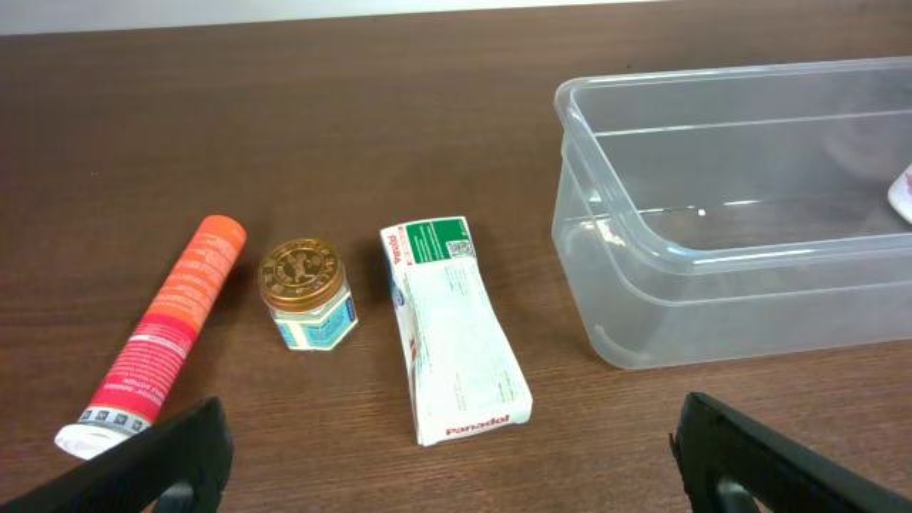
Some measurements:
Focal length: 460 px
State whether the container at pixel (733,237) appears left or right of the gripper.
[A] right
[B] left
A
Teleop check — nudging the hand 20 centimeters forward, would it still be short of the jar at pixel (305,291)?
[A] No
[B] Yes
A
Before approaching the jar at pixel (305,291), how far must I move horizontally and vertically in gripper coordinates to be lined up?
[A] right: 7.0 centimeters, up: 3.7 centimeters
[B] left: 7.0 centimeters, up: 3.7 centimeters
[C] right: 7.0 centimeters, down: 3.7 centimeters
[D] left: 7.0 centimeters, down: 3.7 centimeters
D
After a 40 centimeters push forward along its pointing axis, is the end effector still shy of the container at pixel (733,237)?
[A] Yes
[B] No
B
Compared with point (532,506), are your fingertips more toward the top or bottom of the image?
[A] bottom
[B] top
B
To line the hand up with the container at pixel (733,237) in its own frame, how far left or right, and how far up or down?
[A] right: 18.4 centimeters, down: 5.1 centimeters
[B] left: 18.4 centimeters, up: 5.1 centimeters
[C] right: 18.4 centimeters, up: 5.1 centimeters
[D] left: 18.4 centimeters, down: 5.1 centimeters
A
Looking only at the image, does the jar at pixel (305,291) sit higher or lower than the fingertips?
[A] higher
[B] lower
A
